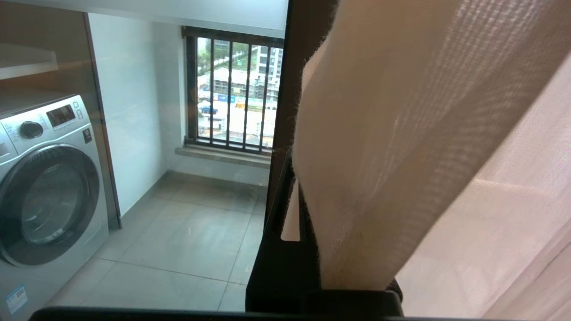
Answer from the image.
Prompt: Give me the range from the camera to the surface at (x=126, y=261). Measure in m.
Response: About 1.40m.

Prompt: depth of the surface at (x=146, y=294)
Measure in m.
Response: Roughly 1.28m.

Prompt: I need the actual distance from the surface at (x=126, y=261) to the surface at (x=146, y=294), not the on-screen one. Measure in m.
Response: I get 0.23m.

